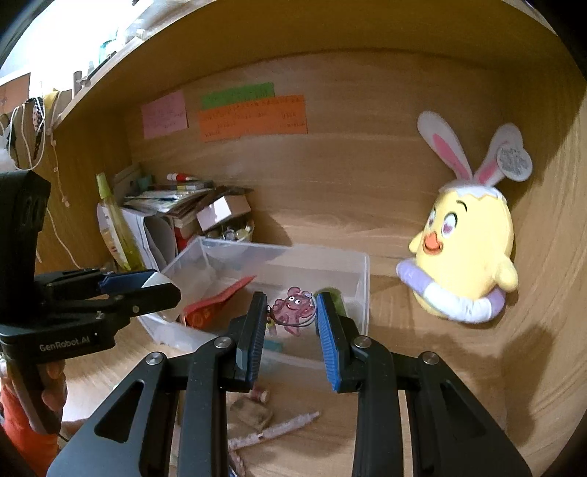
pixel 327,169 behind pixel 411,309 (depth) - 6.6 cm.
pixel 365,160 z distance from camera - 31.9 cm.
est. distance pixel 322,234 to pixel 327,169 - 11.9 cm.
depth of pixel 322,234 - 41.0 cm.
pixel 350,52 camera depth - 23.3 cm.
